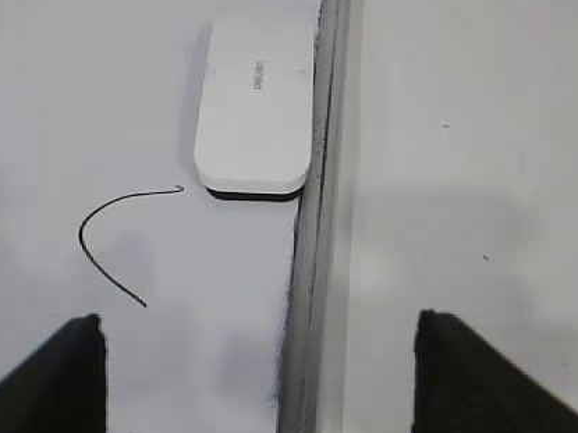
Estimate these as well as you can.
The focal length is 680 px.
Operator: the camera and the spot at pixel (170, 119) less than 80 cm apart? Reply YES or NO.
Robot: YES
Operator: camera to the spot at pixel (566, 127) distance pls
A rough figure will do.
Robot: 41 cm
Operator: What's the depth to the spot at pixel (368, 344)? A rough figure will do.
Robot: 33 cm
